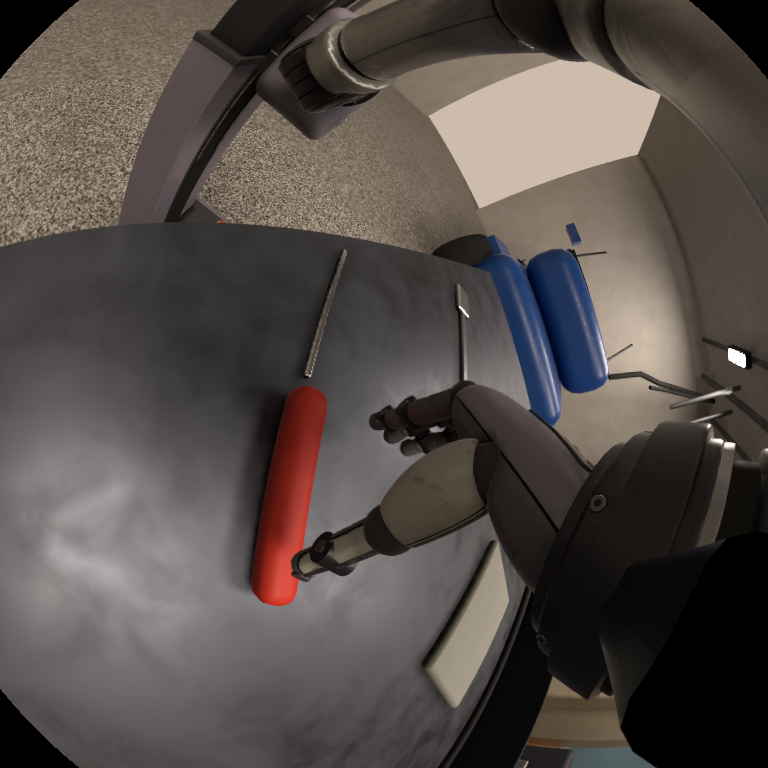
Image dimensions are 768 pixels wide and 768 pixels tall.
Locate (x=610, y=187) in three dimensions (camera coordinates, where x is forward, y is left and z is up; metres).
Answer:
(3.611, -4.387, 3.806)

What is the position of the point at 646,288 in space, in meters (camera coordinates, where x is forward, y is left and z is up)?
(3.847, -5.004, 1.821)

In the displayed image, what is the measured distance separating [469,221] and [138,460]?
5.500 m

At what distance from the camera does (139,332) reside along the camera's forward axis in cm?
11.1

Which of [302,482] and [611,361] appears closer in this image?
[302,482]

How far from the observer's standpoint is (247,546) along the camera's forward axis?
0.435ft

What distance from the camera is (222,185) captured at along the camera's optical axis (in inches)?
39.93

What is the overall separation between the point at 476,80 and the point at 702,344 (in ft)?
24.663

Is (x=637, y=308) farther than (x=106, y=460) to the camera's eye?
Yes

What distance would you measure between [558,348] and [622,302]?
368.8 centimetres

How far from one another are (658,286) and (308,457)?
6.617 meters

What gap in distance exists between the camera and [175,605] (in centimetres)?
9.0

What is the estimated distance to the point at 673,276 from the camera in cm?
341.3

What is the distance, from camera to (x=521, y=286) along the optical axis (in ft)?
6.830

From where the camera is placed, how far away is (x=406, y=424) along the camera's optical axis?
0.506 feet

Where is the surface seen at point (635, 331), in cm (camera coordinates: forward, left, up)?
(420.8, -487.6, 101.8)

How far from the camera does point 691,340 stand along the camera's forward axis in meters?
3.471

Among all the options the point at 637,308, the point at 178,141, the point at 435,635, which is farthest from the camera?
the point at 637,308

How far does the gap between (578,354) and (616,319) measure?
11.779ft

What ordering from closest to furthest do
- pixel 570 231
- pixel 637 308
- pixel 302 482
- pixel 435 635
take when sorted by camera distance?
pixel 302 482, pixel 435 635, pixel 570 231, pixel 637 308

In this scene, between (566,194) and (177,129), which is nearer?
(177,129)

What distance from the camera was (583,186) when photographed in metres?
3.930

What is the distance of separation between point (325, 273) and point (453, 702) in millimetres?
514
